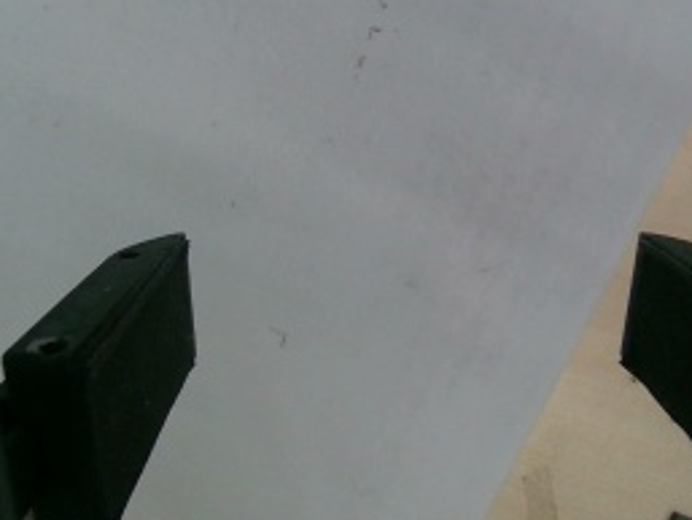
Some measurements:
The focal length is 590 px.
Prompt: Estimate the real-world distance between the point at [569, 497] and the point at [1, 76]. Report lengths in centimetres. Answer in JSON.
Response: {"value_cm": 28.2}

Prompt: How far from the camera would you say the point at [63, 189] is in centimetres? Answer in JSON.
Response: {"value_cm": 21.8}

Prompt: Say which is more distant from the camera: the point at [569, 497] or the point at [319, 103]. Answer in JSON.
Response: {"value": "point at [569, 497]"}

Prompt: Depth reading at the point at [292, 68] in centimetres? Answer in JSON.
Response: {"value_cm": 20.6}

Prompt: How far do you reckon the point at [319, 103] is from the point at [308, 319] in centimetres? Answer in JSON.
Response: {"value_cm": 8.0}

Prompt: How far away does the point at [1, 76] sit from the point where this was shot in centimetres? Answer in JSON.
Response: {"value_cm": 21.1}

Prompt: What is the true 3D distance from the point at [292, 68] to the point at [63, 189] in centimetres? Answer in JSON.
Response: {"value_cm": 9.7}

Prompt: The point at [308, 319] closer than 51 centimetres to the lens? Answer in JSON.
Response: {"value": true}

